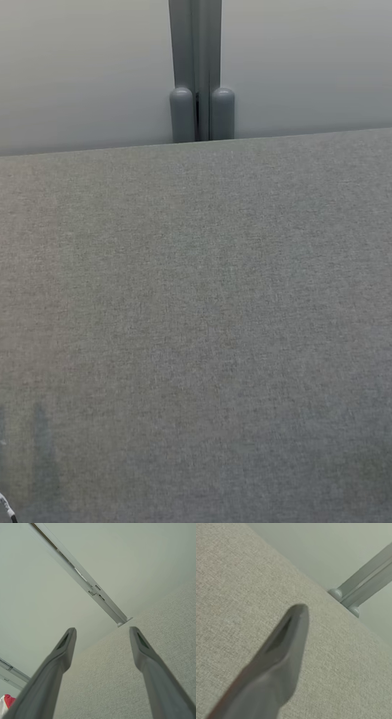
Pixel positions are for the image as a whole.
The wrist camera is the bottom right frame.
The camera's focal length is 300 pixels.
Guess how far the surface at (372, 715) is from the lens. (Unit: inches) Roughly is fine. 13 in
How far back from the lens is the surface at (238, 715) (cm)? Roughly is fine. 7 cm
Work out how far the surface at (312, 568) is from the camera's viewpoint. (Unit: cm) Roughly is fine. 76 cm
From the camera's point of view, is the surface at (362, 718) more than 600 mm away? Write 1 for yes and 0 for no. 0
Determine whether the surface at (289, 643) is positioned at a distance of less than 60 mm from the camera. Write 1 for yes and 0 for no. 0
